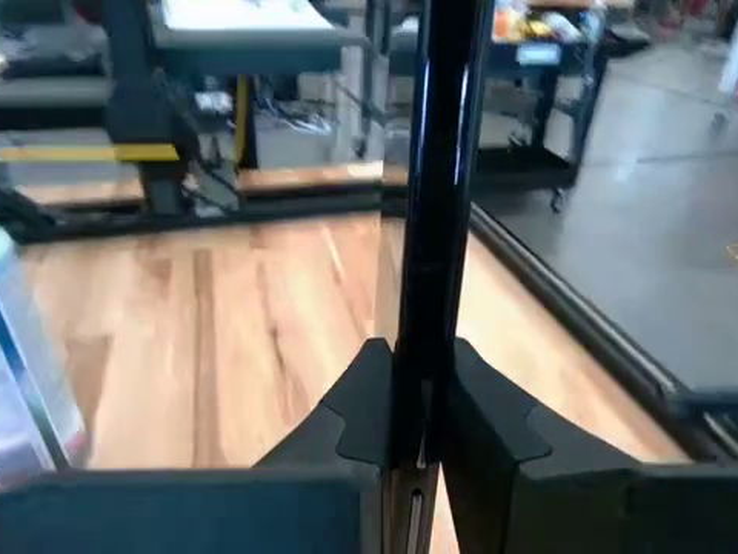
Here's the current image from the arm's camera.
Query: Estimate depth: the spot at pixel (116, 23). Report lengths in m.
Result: 0.483
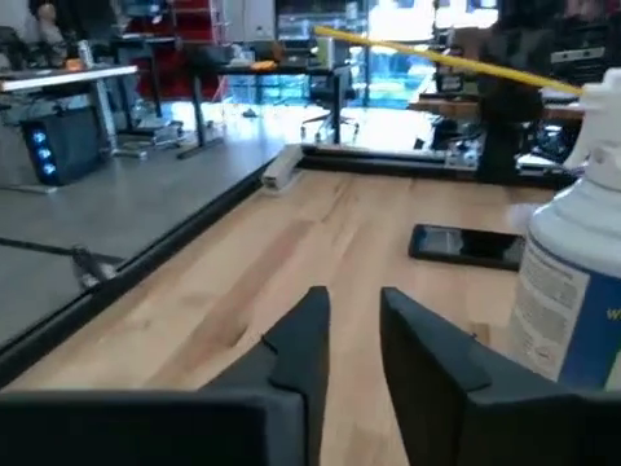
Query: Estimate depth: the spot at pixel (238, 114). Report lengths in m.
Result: 5.229
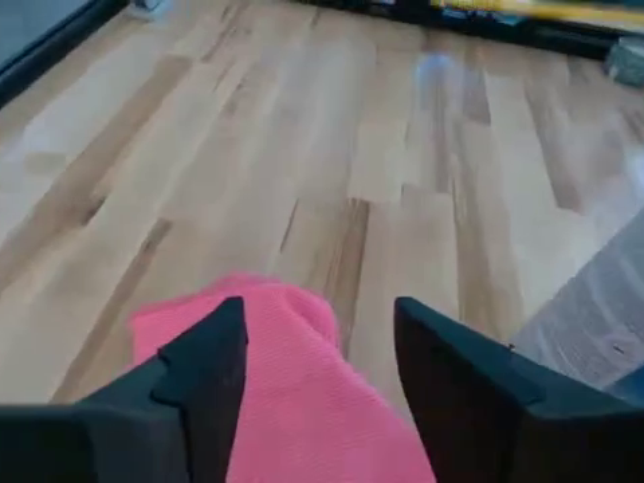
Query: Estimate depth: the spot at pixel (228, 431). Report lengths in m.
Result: 0.083
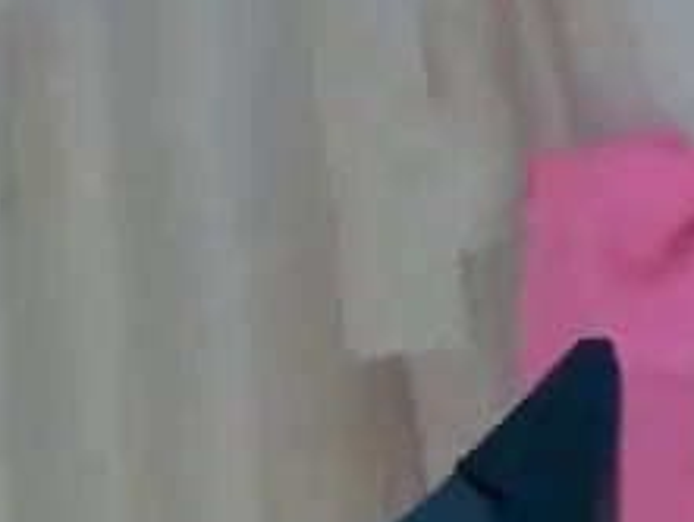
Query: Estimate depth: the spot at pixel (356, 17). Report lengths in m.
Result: 0.407
